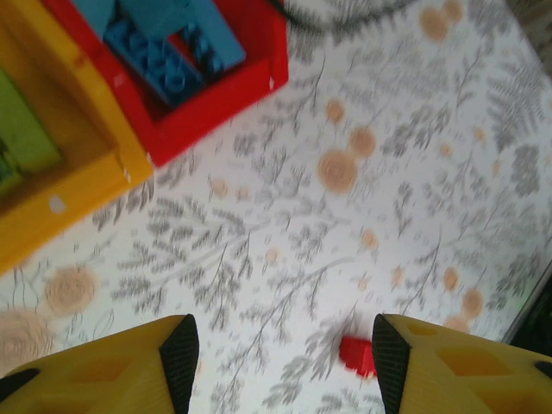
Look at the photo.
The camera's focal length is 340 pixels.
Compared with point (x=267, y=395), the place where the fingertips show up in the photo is higher.
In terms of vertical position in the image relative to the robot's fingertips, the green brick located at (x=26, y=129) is further up.
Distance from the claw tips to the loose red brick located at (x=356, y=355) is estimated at 20 centimetres.
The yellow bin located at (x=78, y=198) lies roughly 15 centimetres from the fingertips.
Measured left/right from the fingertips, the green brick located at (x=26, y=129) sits 14 centimetres left.
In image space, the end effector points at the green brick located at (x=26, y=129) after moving up.
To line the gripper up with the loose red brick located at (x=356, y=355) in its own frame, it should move 6 centimetres right and 15 centimetres down.
